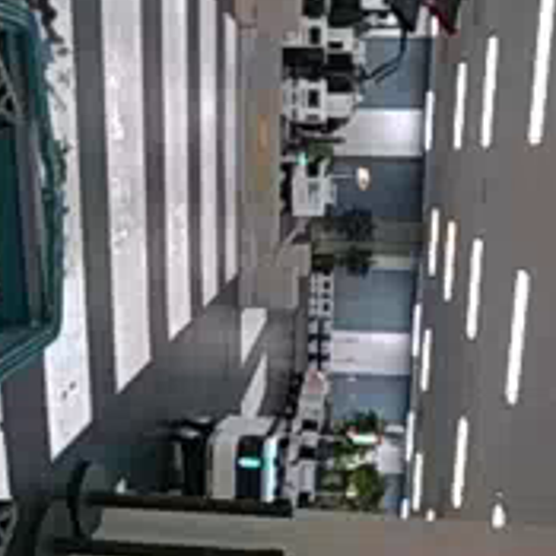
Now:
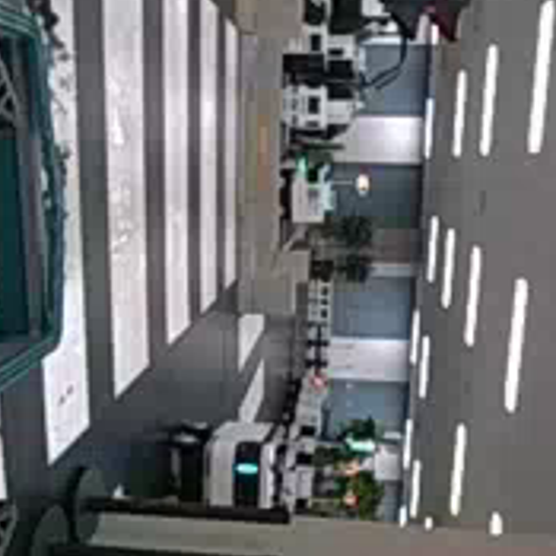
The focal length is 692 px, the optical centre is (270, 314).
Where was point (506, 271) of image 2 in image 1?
[507, 263]
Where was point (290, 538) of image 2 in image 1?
[293, 531]
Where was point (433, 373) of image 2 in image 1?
[435, 366]
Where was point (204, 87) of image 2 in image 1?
[204, 81]
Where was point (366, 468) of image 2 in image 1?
[369, 461]
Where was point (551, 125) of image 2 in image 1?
[551, 115]
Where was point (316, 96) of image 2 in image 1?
[315, 90]
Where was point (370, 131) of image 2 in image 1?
[370, 124]
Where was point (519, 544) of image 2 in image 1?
[521, 536]
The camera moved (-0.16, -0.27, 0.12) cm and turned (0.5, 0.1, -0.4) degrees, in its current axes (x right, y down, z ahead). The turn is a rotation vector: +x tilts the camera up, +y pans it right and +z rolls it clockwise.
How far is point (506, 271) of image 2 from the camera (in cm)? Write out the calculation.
In image 1: (507, 263)
Lens distortion: small
With the camera's turn undone = (507, 263) rotated by (-0.5, -0.1, 0.4) degrees = (506, 271)
Parallax in x = 506 - 506 = 0 px, too small to triangulate
Depth by eye ≈ 691.1 cm
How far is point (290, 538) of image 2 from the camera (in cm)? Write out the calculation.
In image 1: (293, 531)
Lens distortion: small
With the camera's turn undone = (293, 531) rotated by (-0.5, -0.1, 0.4) degrees = (290, 538)
Parallax in x = 290 - 290 = 0 px, too small to triangulate
Depth by eye ≈ 303.2 cm
